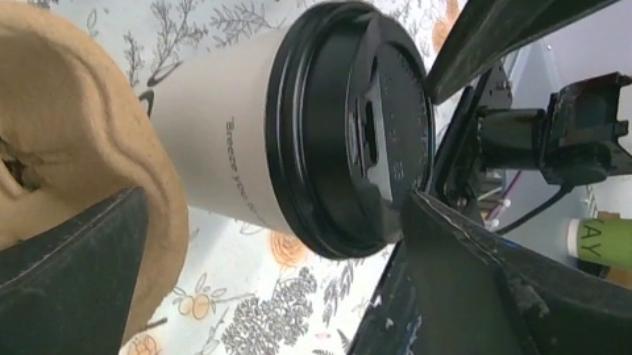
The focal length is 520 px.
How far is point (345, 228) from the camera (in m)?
0.165
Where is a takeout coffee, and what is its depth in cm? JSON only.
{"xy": [294, 130], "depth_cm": 15.4}
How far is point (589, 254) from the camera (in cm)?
80.5
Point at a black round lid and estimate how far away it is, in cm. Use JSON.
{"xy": [349, 111], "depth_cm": 15.1}
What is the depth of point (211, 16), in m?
0.275
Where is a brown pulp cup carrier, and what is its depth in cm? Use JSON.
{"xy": [7, 124], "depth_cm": 16.1}
